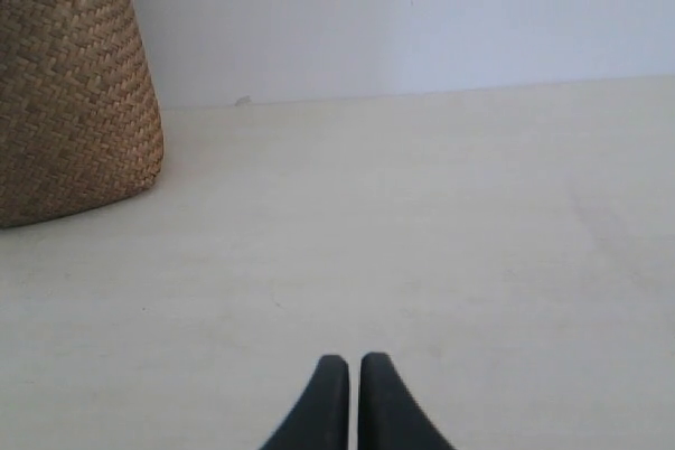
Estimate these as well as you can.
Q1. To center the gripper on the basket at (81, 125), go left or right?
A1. Left, that's it.

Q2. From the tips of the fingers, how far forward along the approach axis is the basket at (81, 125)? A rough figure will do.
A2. Looks like 36 centimetres.

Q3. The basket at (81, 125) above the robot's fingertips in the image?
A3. Yes.

